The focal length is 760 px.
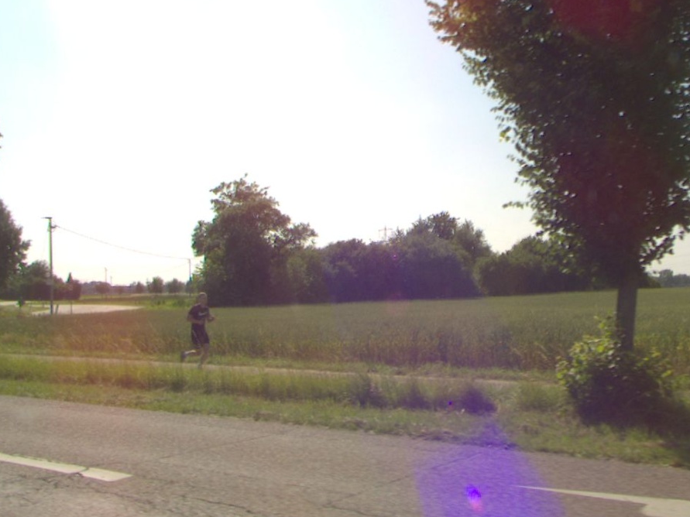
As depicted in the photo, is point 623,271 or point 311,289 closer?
point 623,271

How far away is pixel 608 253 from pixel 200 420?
5629 millimetres

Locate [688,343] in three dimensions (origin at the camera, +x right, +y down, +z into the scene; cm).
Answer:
(689, 162, 1462)

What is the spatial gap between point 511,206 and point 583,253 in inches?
53.7

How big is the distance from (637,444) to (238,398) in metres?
7.24

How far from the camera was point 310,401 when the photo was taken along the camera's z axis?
12.4 meters

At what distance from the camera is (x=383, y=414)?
1042cm

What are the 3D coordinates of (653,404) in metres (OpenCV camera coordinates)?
(3.89, 1.76, 9.18)

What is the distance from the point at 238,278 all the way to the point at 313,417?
49.5 meters

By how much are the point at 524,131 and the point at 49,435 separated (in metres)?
7.01

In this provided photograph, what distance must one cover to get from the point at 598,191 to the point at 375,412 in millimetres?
4233

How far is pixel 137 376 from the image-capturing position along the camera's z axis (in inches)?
620

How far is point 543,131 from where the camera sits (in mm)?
9357

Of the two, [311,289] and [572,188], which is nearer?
[572,188]

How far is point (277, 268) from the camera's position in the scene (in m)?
60.7

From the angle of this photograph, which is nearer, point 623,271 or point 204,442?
point 204,442

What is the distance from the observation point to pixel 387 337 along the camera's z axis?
1850 cm

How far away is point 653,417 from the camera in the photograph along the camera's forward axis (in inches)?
362

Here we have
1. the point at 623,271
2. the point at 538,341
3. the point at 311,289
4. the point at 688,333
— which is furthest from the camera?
the point at 311,289

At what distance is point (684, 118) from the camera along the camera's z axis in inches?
346

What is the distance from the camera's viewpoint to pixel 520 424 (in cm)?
938

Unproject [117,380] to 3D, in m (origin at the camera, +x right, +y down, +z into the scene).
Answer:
(-4.64, 2.42, 15.95)

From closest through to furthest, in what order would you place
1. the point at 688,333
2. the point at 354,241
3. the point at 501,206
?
the point at 501,206 < the point at 688,333 < the point at 354,241
